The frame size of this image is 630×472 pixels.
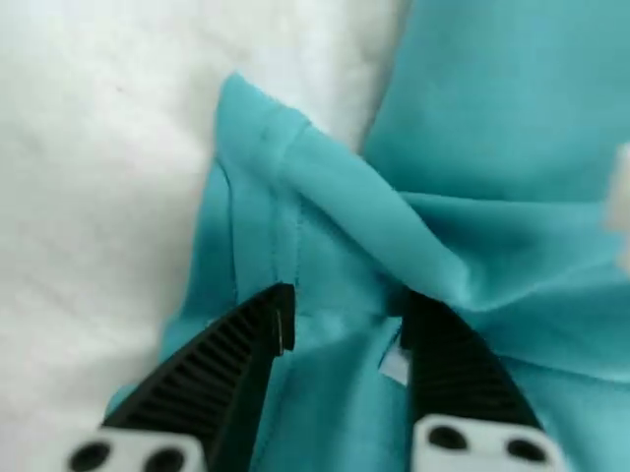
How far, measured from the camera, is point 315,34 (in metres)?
0.102

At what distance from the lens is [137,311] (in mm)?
145

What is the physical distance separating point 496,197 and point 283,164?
52 mm

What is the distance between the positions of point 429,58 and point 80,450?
0.100 m

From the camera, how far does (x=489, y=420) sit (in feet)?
0.265

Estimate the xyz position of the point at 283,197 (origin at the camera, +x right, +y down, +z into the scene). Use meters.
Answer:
(-0.008, -0.010, 0.118)

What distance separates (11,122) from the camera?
4.42 inches

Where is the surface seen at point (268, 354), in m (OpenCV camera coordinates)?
(-0.012, 0.031, 0.115)

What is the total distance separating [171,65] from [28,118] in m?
0.040

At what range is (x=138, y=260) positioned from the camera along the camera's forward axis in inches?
5.30

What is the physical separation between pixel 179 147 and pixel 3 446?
159 millimetres

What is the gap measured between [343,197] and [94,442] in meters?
0.072

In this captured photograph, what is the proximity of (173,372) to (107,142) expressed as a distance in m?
0.062

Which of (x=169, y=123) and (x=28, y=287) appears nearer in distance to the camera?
(x=169, y=123)

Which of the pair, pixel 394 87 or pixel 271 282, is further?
pixel 271 282

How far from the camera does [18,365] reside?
0.515ft

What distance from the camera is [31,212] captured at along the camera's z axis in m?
0.126

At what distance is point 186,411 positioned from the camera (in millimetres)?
85

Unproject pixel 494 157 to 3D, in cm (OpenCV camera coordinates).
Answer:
(4.1, -1.8, 10.3)

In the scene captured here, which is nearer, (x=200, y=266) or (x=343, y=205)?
(x=343, y=205)

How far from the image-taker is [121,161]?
11.8 cm
